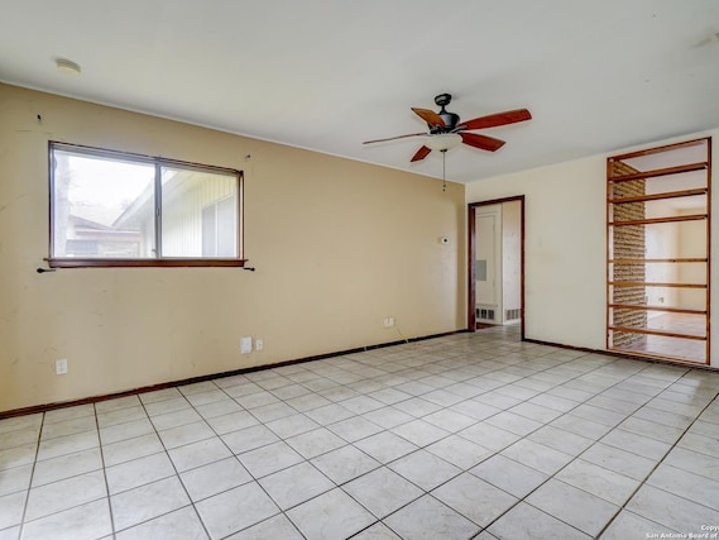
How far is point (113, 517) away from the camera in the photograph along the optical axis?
1726mm

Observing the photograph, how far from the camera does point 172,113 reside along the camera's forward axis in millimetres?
3489

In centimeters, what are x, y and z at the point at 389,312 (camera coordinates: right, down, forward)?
(45, 65, 548)

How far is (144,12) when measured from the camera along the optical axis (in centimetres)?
213

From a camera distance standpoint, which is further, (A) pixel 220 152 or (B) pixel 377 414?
(A) pixel 220 152

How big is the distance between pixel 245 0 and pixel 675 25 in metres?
2.63

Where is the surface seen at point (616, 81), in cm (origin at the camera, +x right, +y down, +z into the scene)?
(207, -153, 300)

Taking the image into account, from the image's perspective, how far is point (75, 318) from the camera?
3102 mm

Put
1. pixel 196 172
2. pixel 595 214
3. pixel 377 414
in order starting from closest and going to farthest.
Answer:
pixel 377 414
pixel 196 172
pixel 595 214

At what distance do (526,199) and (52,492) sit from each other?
6.19m

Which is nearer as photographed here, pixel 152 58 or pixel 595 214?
pixel 152 58

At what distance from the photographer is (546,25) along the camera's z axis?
230 centimetres

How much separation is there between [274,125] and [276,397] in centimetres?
277

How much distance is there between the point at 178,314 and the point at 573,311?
516 centimetres

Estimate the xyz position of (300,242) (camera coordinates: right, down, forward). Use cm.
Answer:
(-75, -35, 452)

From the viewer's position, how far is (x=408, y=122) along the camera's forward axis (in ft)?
12.3

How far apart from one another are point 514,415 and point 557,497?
41.4 inches

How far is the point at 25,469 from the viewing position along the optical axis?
2.12 metres

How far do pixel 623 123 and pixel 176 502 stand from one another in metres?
5.05

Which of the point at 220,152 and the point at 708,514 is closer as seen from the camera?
the point at 708,514

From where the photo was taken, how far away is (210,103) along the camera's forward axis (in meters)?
3.30

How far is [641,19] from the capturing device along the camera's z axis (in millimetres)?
2259

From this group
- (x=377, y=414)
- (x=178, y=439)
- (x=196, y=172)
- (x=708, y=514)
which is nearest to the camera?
(x=708, y=514)
